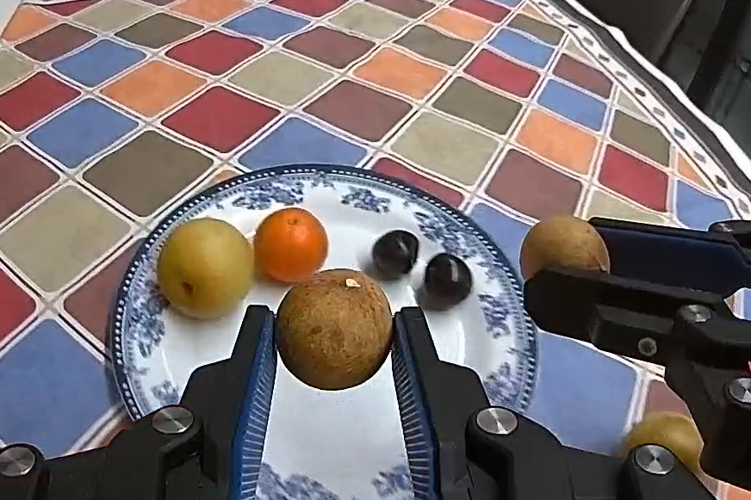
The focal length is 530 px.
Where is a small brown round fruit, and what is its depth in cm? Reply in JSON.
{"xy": [337, 316], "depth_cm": 10.7}
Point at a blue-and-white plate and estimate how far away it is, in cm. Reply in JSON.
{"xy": [332, 455], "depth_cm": 21.3}
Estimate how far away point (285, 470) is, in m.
0.203
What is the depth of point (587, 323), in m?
0.117
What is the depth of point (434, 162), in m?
0.377
